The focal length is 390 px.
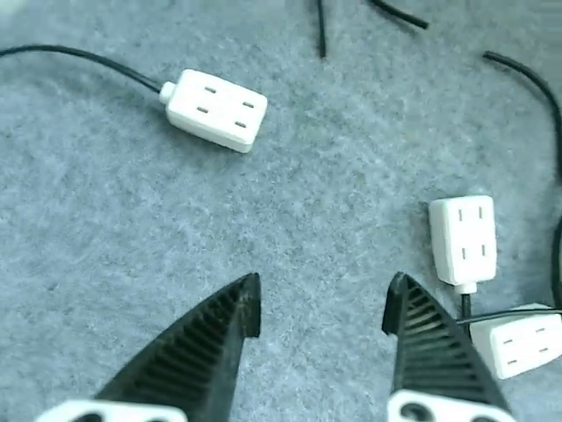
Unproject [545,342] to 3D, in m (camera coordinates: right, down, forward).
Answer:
(0.149, 0.077, 0.234)

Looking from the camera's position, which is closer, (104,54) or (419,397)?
(419,397)

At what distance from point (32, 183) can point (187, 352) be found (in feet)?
0.63

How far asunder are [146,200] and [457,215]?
0.595 ft

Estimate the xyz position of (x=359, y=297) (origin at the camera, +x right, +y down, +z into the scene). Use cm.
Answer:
(4.1, 5.2, 24.0)

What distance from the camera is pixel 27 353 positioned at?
222 millimetres

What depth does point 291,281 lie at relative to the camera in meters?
0.24

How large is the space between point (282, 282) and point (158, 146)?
0.11 m

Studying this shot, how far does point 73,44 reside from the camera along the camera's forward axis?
0.772ft

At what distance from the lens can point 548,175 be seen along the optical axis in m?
0.26

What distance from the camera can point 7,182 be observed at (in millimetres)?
228

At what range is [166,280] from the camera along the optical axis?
0.759ft

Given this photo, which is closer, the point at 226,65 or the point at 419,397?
the point at 419,397

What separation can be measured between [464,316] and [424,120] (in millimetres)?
125

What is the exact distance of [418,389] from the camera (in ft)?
0.27

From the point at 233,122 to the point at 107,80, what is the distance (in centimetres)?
8.4

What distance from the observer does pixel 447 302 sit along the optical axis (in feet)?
0.81

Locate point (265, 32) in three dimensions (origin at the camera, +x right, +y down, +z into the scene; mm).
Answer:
(-17, -111, 245)

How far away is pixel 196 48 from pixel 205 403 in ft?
0.71

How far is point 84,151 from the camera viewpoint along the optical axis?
233 mm

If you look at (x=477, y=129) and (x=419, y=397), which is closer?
(x=419, y=397)
